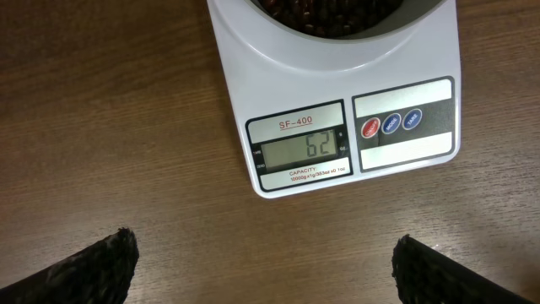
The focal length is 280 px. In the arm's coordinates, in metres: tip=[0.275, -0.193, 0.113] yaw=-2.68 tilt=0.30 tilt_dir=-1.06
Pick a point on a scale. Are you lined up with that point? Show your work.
Scale: pixel (346, 102)
Where the gripper would land: (271, 176)
Error right in the image ≈ 0.049 m
Error up in the image ≈ 0.054 m
Image right, in the arm's axes = (cos(yaw), sin(yaw)) = (cos(-2.68), sin(-2.68)) = (-0.895, -0.445)
Image up, in the arm's axes = (-sin(yaw), cos(yaw)) = (0.445, -0.895)
Move = error right · image right + error up · image up = 0.049 · (-0.895, -0.445) + 0.054 · (0.445, -0.895) = (-0.020, -0.070) m
Goal = tip + move = (0.275, -0.193) + (-0.020, -0.070) = (0.255, -0.263) m
Distance to move = √((-0.020)² + (-0.070)²) = 0.073 m
Lined up (within 0.02 m)? 0.073 ≥ 0.02, so no
